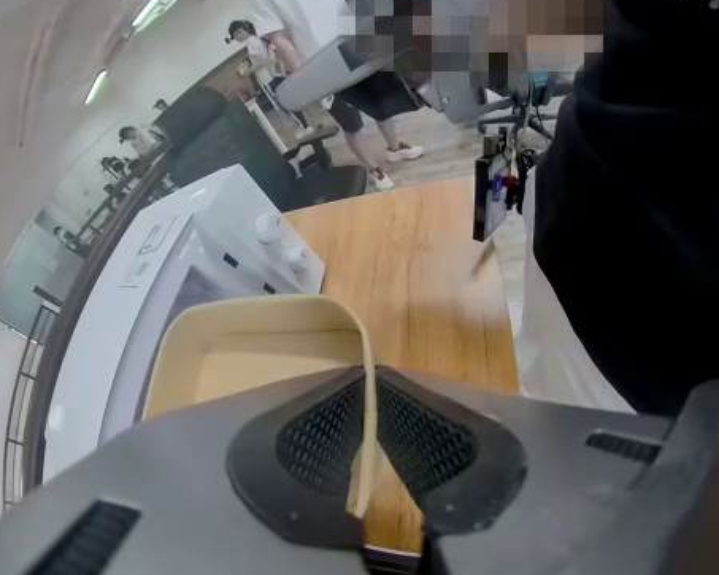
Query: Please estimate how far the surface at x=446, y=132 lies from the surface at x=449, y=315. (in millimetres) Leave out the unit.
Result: 1880
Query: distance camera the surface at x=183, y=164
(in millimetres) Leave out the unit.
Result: 786
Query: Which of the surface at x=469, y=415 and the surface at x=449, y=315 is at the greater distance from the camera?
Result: surface at x=449, y=315
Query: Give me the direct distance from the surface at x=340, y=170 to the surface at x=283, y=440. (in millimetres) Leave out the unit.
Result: 1247
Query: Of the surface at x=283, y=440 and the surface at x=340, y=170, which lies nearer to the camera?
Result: surface at x=283, y=440
